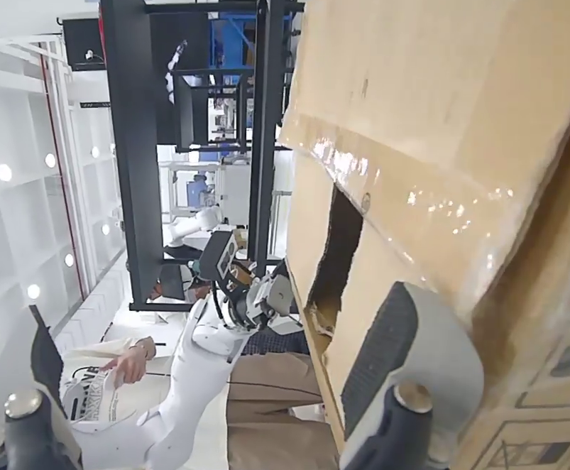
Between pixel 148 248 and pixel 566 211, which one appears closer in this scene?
pixel 566 211

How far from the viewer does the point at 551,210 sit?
84 mm

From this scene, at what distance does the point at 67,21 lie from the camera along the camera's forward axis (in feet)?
11.26

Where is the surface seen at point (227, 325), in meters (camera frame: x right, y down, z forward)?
(-0.091, 0.147, 0.525)

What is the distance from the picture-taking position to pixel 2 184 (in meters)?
4.34

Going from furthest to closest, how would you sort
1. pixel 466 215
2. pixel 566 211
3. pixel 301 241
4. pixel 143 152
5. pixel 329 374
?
pixel 143 152
pixel 301 241
pixel 329 374
pixel 466 215
pixel 566 211

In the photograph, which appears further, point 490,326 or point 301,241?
point 301,241

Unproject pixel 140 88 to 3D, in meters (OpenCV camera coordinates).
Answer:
(-0.369, -0.372, 0.853)

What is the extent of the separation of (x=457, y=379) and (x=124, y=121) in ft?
2.64

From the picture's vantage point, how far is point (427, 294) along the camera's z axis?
0.324 feet

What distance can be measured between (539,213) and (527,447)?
0.07 m

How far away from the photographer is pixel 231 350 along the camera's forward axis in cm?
57.5

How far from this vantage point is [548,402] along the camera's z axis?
0.319ft

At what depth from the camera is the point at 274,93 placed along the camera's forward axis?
0.78 m

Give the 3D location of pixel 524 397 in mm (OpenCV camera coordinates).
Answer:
(64, 43, 95)

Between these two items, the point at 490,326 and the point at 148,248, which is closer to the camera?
the point at 490,326

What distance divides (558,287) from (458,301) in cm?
2.7

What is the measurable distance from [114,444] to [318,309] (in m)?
0.56

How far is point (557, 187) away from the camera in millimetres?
83

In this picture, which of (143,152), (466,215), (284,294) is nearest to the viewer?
(466,215)

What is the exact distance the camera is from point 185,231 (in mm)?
1702

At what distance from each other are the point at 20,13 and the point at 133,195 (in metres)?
4.09

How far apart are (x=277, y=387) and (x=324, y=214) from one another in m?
0.84
